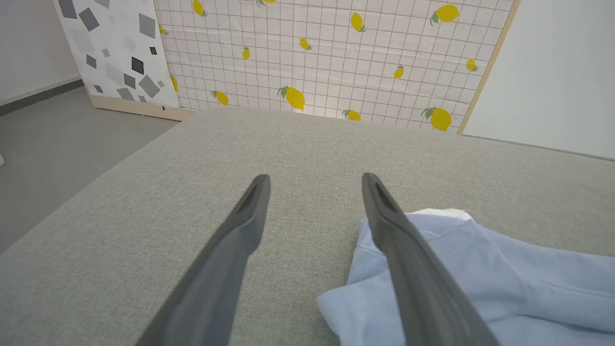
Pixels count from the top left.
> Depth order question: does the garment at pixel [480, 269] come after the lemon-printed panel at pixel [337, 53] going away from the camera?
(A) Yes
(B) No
B
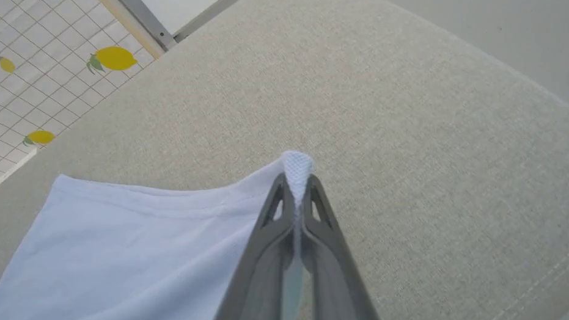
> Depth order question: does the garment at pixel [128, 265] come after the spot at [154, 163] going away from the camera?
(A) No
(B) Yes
A
